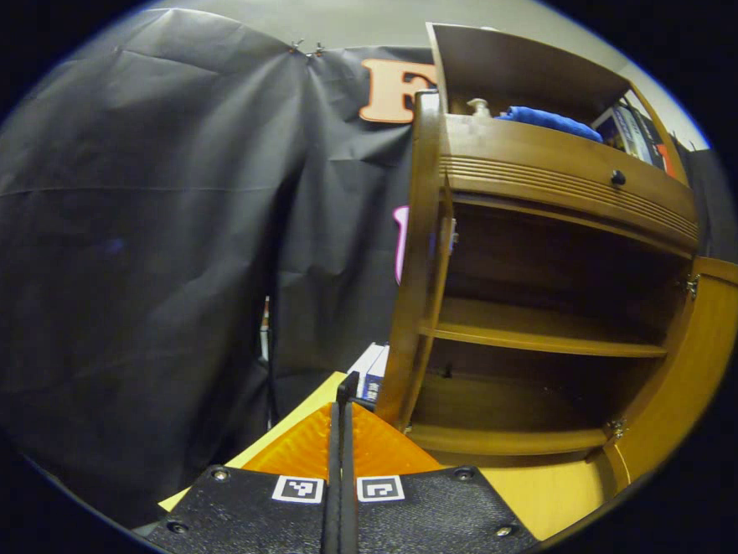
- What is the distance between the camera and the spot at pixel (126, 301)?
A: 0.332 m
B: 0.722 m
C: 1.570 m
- A
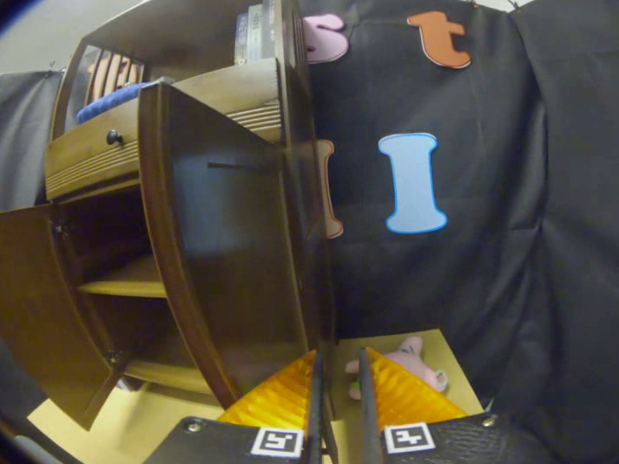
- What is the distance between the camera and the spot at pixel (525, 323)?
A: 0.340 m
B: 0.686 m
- B
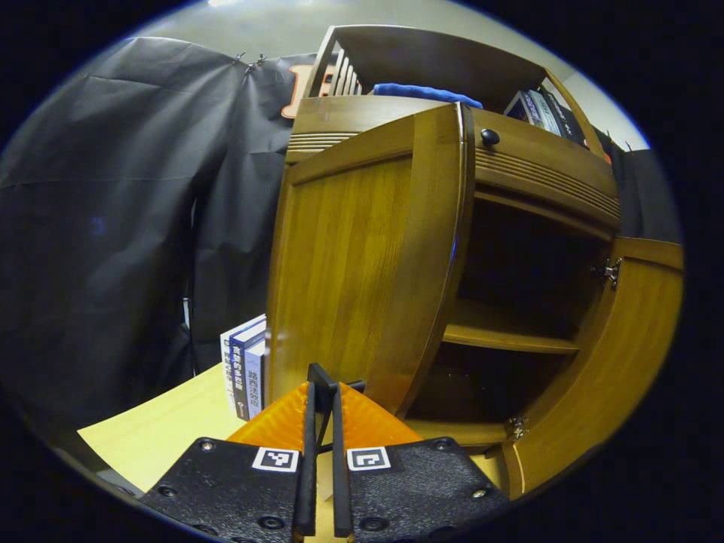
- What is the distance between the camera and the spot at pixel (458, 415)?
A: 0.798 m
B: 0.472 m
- B
